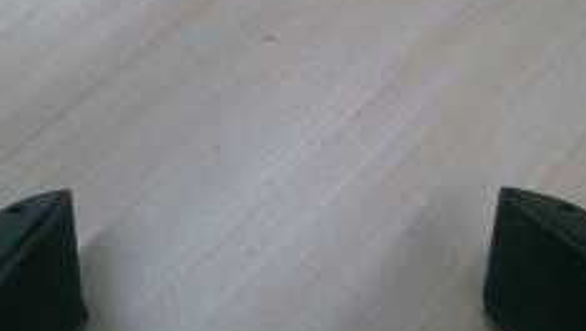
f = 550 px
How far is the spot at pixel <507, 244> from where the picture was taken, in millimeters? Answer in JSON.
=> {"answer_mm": 86}
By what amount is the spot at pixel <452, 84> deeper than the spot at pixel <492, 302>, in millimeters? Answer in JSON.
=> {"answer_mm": 27}
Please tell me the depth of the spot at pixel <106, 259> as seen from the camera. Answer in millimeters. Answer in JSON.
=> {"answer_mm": 103}
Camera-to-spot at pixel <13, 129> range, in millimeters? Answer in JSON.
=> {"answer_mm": 114}
